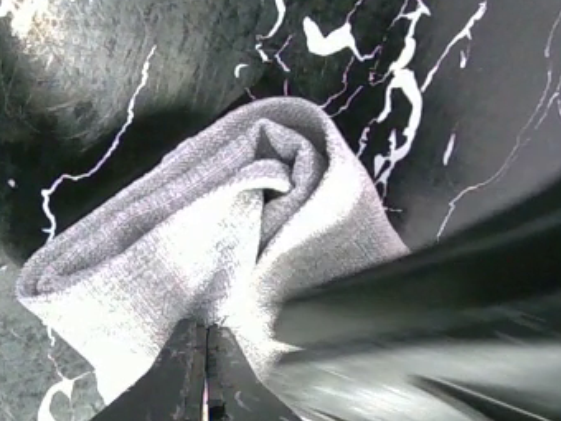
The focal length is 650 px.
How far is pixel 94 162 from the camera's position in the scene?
15.0cm

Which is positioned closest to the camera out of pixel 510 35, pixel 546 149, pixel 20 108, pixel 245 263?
pixel 20 108

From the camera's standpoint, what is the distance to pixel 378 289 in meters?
0.160

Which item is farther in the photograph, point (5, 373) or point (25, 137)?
point (5, 373)

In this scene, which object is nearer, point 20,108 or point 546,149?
point 20,108

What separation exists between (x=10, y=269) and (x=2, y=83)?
0.150 feet

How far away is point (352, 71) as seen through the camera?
0.579 feet

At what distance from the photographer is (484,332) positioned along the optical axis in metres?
0.137

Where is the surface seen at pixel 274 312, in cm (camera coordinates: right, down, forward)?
(-0.2, 2.6, 16.5)

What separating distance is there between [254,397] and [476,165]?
144mm

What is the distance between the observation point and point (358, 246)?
0.575ft

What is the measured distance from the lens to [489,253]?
153mm

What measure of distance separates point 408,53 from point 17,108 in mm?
105

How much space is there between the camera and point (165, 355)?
12.0cm

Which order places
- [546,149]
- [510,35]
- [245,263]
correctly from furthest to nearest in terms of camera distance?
1. [546,149]
2. [510,35]
3. [245,263]

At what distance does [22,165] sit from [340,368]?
85 millimetres

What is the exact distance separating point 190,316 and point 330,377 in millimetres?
37

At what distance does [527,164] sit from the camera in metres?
0.232

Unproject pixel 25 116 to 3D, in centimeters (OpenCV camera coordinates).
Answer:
(-5.6, -2.1, 13.7)

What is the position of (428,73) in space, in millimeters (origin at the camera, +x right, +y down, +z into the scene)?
(41, -39, 190)

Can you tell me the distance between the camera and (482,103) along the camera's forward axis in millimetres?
207

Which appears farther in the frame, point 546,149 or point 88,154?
point 546,149

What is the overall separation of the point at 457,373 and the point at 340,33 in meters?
0.088
